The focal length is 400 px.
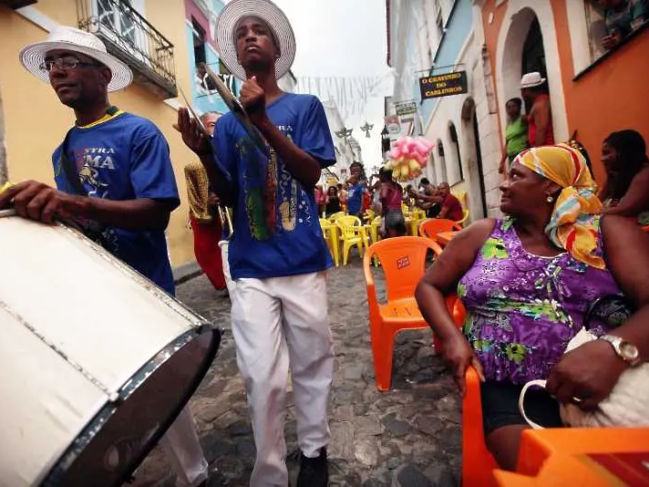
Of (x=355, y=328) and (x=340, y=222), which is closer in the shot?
(x=355, y=328)

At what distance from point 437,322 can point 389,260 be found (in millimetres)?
1641

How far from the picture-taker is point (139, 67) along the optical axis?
736 cm

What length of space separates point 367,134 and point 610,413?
30.8 m

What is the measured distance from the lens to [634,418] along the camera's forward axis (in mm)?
972

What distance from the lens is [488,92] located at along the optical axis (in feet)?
27.8

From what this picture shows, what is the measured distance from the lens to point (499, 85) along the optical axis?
7.96m

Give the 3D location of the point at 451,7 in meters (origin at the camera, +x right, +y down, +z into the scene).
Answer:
(3.21, -5.97, 10.39)

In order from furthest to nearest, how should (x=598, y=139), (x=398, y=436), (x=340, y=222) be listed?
(x=340, y=222) > (x=598, y=139) > (x=398, y=436)

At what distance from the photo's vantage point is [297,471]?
1905 millimetres

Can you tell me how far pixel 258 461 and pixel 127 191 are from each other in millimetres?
1163

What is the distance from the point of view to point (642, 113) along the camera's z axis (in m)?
3.97

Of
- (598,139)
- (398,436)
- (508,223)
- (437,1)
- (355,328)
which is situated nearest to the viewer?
(508,223)

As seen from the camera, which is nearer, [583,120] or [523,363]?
[523,363]

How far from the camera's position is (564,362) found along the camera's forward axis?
116cm

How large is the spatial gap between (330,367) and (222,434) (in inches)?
37.4

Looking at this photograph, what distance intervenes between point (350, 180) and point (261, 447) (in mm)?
8665

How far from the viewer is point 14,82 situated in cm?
497

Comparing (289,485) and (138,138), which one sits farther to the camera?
(289,485)

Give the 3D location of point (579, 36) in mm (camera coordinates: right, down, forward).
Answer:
(3110, -2526, 5079)

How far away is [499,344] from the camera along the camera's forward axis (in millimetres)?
1455

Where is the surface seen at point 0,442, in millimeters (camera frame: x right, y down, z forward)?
(-528, 324, 639)

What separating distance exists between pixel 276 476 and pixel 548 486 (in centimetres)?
121
